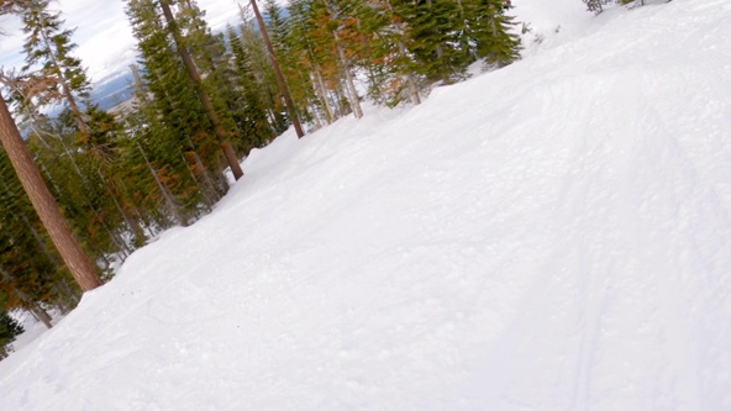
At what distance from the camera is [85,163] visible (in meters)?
30.7

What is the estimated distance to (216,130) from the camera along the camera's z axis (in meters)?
23.8

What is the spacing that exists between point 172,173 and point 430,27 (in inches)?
694

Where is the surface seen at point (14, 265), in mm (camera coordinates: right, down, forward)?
(-21086, 3630, 25651)

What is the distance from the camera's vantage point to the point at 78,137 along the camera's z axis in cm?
2158

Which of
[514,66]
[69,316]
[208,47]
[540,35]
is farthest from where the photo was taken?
[208,47]

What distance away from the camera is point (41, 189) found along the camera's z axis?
32.8 ft

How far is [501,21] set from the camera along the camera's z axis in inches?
884

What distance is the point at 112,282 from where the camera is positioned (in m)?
11.1

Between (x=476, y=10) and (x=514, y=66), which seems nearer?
(x=514, y=66)

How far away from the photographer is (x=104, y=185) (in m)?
31.9

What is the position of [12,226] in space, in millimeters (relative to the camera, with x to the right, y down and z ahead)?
(-21407, 1272, 25955)

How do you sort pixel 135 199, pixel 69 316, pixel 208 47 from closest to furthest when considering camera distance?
pixel 69 316 < pixel 135 199 < pixel 208 47

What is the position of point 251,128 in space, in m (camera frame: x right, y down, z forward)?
(-13.75, -9.23, 51.15)

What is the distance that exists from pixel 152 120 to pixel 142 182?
13.2 feet

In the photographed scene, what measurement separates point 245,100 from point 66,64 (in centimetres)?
2519

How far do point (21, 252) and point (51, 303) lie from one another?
4974 millimetres

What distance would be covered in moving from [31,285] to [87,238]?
16.3 feet

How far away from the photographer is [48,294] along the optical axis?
27.6m

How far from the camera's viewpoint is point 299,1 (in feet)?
98.2

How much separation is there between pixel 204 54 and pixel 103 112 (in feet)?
49.9

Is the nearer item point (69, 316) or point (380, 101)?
point (69, 316)
